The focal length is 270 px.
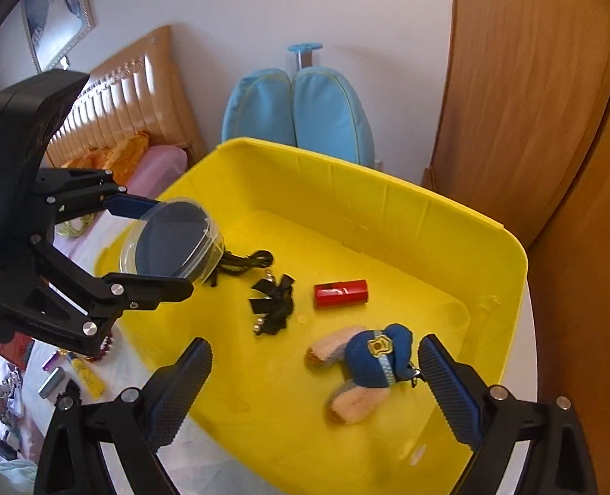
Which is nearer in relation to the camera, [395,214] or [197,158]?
[395,214]

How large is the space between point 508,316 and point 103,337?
0.24 metres

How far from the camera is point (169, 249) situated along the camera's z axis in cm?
15.6

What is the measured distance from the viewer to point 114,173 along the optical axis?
91.2 cm

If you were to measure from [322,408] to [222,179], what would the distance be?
0.28m

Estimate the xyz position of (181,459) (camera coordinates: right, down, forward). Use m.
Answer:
(-0.133, 0.216, 0.185)

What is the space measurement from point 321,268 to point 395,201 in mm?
121

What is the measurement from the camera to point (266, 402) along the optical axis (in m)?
0.22

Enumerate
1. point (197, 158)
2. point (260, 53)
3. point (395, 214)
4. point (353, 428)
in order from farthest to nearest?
point (197, 158), point (260, 53), point (395, 214), point (353, 428)

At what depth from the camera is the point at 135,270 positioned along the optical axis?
15.3cm

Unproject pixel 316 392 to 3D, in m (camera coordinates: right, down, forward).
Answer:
(0.010, 0.135, 0.220)

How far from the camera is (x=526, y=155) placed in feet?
0.92

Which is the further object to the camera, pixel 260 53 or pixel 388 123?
pixel 388 123

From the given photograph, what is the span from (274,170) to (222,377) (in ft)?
0.78

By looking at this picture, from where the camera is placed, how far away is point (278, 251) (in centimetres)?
33.0

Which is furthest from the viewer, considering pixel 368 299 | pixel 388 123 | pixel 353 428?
pixel 388 123

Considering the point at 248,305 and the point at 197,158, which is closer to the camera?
the point at 248,305

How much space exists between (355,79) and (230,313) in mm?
915

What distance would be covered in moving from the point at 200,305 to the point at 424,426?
27.7cm

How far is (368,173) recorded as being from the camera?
0.22 meters

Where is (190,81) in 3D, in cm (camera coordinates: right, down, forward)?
(-51.2, -74.3, 92.3)

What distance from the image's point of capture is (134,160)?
3.250 feet

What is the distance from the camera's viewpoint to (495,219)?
39.6cm
